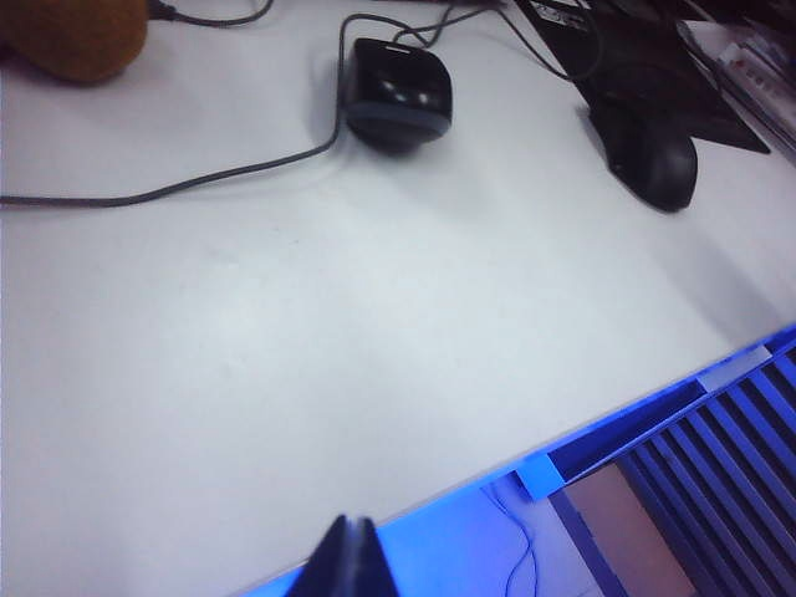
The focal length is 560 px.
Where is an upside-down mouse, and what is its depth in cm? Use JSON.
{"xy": [396, 88], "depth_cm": 27.1}
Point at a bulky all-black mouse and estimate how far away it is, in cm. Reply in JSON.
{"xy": [659, 158], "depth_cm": 39.2}
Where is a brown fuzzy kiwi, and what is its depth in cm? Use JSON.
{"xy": [74, 36], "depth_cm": 22.3}
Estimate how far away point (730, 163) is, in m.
0.52
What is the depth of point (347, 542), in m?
0.09
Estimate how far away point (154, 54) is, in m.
0.28
